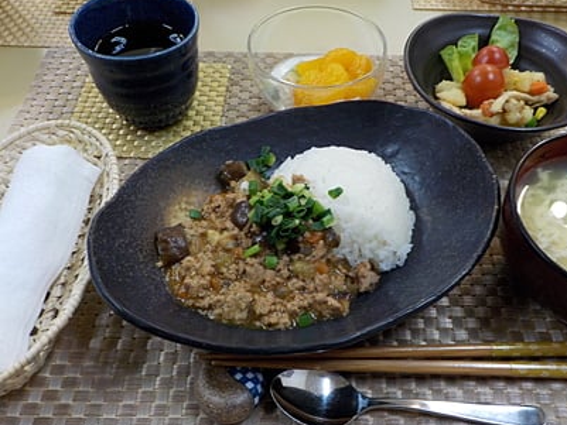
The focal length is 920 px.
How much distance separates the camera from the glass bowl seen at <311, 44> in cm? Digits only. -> 67.5
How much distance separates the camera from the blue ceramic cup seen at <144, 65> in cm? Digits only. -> 54.3
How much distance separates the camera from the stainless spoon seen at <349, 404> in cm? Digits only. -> 45.1
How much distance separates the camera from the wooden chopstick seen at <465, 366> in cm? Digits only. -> 46.5
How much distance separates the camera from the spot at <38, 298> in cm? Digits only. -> 46.8
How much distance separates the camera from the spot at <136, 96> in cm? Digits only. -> 56.1
